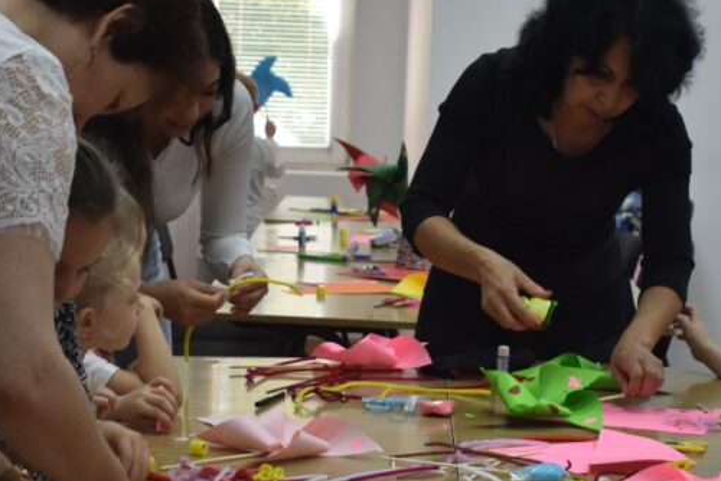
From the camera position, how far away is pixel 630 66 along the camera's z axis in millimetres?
2901

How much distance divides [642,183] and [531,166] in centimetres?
26

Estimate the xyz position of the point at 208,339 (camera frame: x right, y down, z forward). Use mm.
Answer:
(-497, 325, 4985)

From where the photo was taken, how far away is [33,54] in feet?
5.51

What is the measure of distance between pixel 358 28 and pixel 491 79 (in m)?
5.08

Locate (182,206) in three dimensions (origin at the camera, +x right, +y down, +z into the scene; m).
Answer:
(-0.45, -0.09, 3.93)

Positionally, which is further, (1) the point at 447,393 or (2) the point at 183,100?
(1) the point at 447,393

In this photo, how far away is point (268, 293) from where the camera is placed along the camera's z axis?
4135 millimetres

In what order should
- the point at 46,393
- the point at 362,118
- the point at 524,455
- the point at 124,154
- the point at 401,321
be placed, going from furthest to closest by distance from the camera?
the point at 362,118, the point at 401,321, the point at 124,154, the point at 524,455, the point at 46,393

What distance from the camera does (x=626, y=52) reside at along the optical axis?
291 centimetres

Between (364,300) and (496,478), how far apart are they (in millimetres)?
2005

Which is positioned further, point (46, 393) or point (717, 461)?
point (717, 461)

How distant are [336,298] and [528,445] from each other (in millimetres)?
1805

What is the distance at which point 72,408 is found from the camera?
5.40 feet

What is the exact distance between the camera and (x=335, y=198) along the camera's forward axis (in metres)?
6.92

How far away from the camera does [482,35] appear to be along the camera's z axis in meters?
5.60

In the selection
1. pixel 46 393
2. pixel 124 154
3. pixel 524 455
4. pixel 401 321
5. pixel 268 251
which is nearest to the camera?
pixel 46 393

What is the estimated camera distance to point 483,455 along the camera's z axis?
2366 millimetres

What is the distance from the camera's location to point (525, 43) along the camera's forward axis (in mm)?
3084

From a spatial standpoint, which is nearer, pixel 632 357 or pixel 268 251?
pixel 632 357

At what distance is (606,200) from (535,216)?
15 centimetres

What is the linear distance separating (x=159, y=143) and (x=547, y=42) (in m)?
0.80

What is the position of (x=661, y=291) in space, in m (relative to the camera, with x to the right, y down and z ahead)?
(0.62, 0.11, 3.09)
